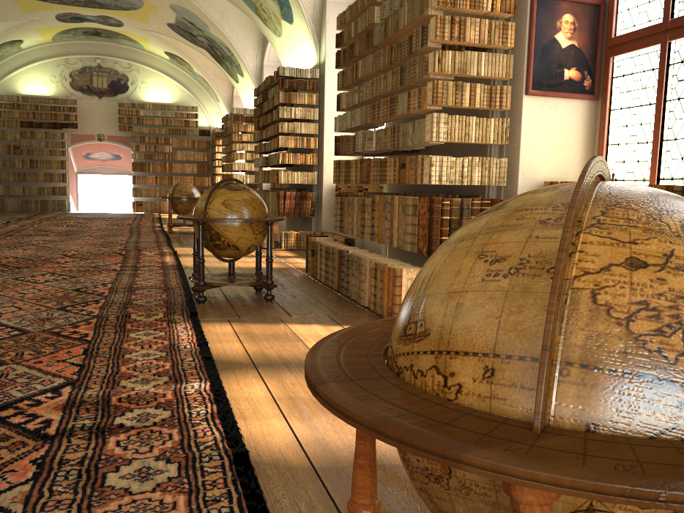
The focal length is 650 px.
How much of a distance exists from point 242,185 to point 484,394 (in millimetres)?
6827

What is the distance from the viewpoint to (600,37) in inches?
263

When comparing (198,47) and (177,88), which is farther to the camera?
(177,88)

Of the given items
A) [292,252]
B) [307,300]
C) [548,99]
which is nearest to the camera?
[548,99]

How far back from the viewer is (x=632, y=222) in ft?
3.83

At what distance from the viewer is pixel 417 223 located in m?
6.78

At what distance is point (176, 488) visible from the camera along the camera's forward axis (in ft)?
9.34

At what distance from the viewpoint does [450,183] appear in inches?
253

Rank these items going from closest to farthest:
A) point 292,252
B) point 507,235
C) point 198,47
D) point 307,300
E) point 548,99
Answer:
1. point 507,235
2. point 548,99
3. point 307,300
4. point 292,252
5. point 198,47

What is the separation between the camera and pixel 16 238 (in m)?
14.8

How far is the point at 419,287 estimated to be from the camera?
138cm

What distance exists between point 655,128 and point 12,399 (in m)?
5.64

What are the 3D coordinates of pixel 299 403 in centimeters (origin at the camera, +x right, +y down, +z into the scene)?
(-27, 93, 408)

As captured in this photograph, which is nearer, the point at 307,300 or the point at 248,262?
the point at 307,300

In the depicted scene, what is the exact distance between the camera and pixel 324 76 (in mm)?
13985

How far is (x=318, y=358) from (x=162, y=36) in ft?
89.1

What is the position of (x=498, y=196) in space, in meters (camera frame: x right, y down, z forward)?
(1.69, -0.65, 7.02)

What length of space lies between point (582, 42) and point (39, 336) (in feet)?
19.4

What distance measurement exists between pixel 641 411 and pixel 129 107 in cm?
3022

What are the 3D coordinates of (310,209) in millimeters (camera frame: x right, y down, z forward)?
(-690, -1014, 14142)

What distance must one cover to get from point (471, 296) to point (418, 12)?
19.8 feet

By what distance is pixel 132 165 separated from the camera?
29090mm

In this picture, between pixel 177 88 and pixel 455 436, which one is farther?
pixel 177 88
